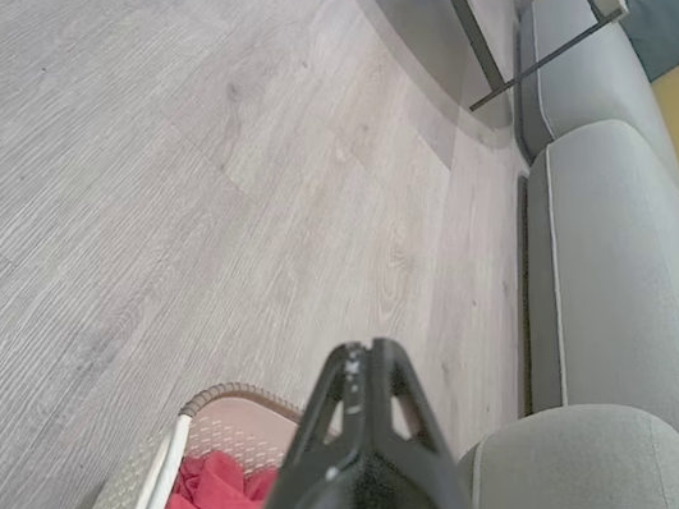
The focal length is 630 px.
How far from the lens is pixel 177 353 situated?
0.66 m

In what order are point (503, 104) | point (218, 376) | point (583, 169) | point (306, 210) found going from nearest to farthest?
1. point (218, 376)
2. point (306, 210)
3. point (583, 169)
4. point (503, 104)

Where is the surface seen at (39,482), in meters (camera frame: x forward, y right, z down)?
(0.504, -0.240, 0.182)

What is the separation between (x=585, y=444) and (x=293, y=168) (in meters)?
0.57

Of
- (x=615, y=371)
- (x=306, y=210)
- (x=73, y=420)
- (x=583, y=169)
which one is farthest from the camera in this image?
(x=583, y=169)

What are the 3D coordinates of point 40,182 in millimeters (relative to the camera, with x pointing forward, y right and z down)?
(637, -294, -71)

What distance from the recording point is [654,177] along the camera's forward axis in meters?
1.49

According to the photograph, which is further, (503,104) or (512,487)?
(503,104)

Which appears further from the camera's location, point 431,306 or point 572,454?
point 431,306

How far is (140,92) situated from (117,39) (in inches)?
3.09

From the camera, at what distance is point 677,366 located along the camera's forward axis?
1.01m

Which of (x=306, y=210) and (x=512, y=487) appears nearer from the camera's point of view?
(x=512, y=487)

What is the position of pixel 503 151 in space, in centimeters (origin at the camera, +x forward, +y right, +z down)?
(184.5, 48.6, -30.9)

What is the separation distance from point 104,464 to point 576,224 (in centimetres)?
120.0

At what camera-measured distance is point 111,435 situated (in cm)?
56.9

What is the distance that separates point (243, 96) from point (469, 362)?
0.60m

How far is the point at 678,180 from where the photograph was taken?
2.03 meters

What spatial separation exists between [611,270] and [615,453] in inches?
26.42

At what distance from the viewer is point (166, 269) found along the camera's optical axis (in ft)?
2.32

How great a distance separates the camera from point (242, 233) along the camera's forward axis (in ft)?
2.69

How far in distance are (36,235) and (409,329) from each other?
589 mm

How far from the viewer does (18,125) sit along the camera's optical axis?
65.0 cm

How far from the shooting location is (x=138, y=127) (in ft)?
2.53
